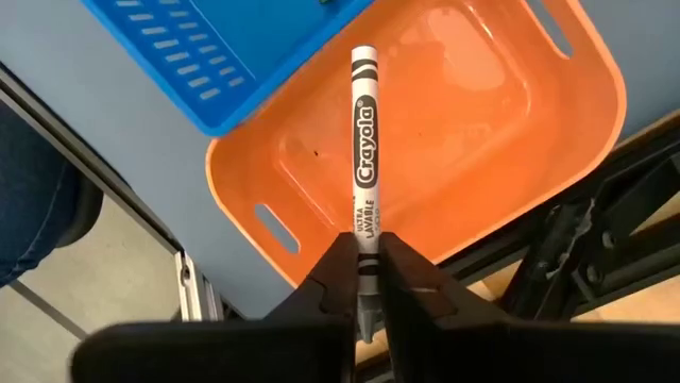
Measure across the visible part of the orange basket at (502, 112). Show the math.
True span ≈ 15.6 cm
Opposite edges: (242, 232), (591, 22)
Span in the image = √((591 − 242)² + (232 − 22)²) = 407 px
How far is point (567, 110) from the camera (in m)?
0.14
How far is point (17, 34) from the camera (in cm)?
20.6
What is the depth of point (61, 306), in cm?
159.8
